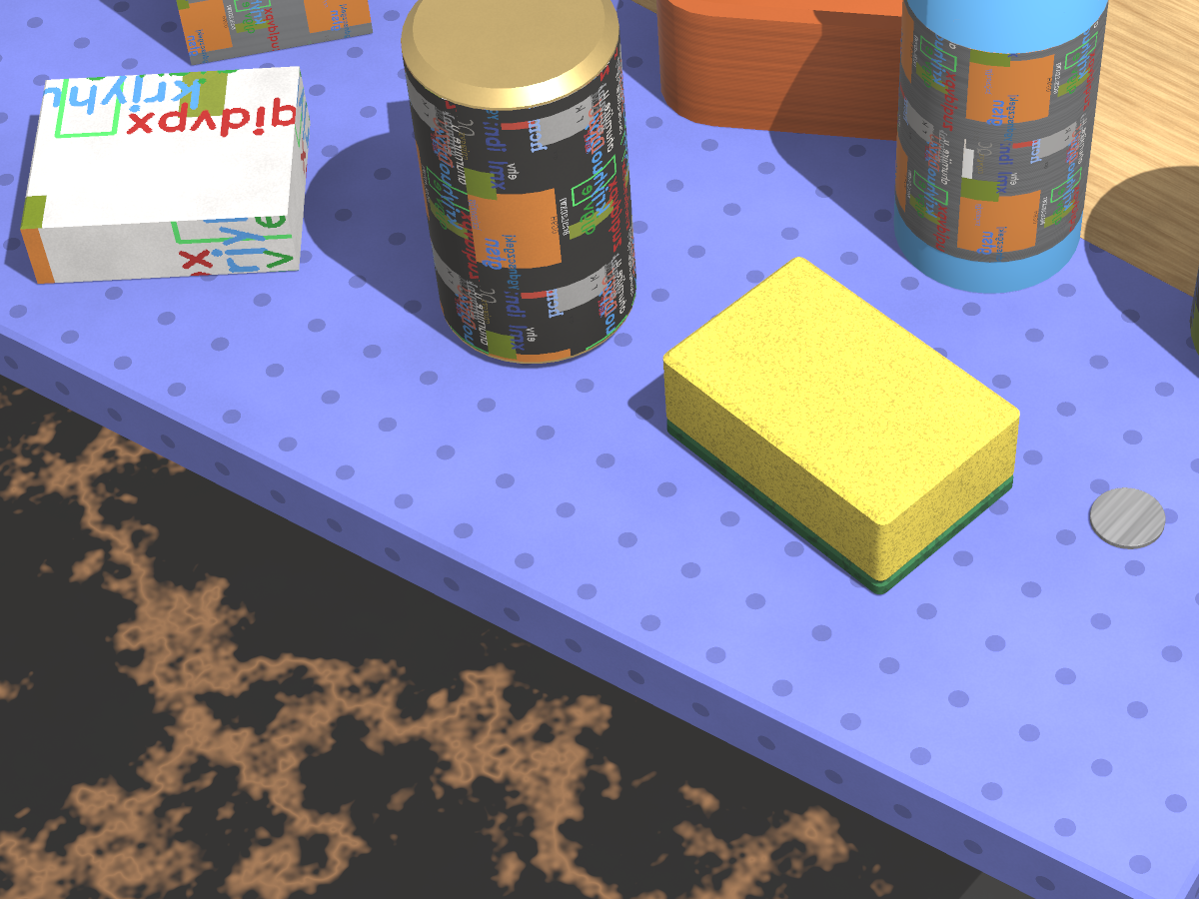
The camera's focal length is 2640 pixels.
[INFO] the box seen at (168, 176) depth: 89cm.
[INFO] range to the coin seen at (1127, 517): 81cm.
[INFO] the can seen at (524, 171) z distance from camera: 80cm.
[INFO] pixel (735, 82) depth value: 92cm.
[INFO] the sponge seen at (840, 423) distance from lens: 80cm.
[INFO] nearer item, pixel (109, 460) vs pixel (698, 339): Pixel (698, 339).
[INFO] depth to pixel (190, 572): 164cm.
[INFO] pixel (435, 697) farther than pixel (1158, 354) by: 72cm.
